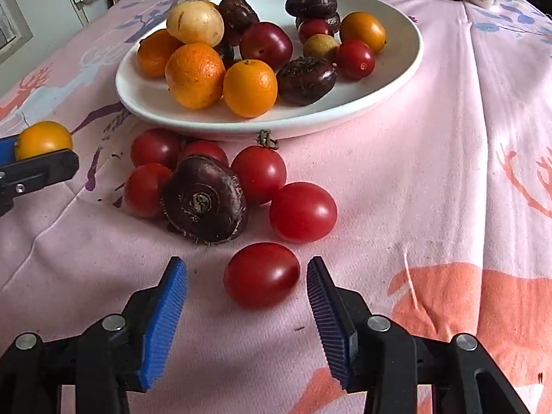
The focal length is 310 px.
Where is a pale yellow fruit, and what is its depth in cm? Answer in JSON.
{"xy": [194, 22], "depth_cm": 18.9}
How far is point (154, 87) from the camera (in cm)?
24.8
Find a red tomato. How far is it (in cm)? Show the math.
Location: (261, 275)
Edges: (228, 294), (295, 256)
Span in the image = √((295 − 228)² + (294 − 256)²) = 77 px
Actual span ≈ 3.2 cm
Distance = focal length × actual span ÷ span in the image = 310 × 3.2 ÷ 77 = 12.9 cm
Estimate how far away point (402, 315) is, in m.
0.11
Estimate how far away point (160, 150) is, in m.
0.18
